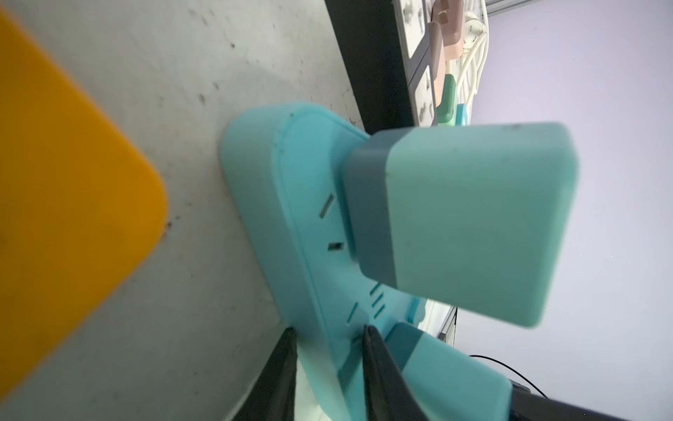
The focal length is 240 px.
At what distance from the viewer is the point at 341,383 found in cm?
9.2

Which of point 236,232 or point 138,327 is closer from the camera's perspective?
point 138,327

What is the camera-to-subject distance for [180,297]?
0.07 m

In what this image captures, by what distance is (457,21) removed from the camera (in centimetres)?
23.5

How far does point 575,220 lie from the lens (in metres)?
0.54

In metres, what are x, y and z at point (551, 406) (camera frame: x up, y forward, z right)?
(-0.074, 0.094, 0.088)

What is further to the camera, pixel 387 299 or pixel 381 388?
pixel 387 299

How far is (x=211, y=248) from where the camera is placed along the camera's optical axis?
7.7cm

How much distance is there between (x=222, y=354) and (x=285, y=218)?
0.06m

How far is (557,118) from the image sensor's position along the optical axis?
21.89 inches

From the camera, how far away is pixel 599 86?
1.702 feet

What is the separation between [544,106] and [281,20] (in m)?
0.73

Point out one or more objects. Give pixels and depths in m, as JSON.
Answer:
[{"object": "held plug", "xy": [455, 375], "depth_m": 0.089}]

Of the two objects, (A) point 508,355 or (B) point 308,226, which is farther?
(A) point 508,355

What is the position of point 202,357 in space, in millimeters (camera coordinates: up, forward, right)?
(-46, 77, -42)

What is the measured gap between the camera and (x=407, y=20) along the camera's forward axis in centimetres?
11.5

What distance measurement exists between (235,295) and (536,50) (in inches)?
32.48

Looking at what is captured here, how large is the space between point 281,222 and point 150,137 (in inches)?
1.53
